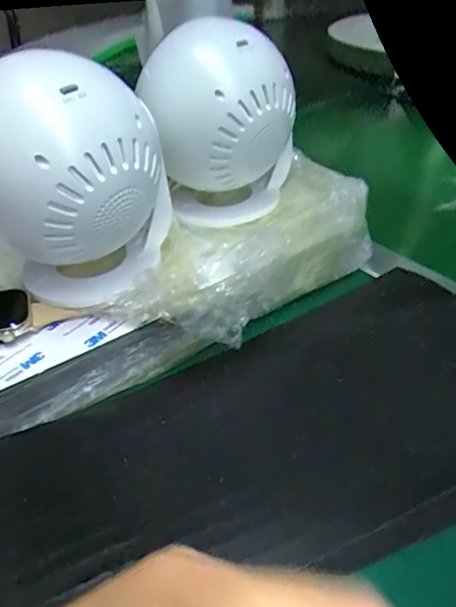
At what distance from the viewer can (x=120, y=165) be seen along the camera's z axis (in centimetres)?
23.7

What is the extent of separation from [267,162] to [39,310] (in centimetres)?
18.1

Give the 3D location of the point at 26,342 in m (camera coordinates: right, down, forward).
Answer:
(-0.111, 0.022, 0.269)

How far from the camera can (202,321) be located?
0.873 ft

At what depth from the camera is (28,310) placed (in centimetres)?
27.1

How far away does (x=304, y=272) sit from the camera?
33.3 centimetres

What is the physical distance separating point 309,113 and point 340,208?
1.773 ft

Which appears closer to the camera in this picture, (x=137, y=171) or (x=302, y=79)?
(x=137, y=171)

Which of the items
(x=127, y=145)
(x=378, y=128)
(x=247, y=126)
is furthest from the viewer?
(x=378, y=128)

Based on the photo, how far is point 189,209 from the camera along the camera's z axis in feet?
1.186

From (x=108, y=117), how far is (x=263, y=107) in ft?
0.308

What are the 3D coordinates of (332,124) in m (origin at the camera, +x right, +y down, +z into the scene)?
(0.180, -0.307, 0.837)

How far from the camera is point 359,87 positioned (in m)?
0.802

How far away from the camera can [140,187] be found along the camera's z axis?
0.253 meters

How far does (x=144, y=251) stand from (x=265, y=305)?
0.284 feet

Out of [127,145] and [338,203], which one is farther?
[338,203]

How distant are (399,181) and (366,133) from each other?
0.105m

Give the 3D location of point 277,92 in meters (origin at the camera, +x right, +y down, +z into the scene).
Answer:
(0.031, -0.131, 0.303)

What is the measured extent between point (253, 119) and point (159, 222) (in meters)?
0.086

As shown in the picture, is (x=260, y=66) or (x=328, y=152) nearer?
(x=260, y=66)

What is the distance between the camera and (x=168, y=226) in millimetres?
321

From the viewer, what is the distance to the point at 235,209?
375mm

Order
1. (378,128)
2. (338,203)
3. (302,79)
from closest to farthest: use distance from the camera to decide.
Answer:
1. (338,203)
2. (302,79)
3. (378,128)
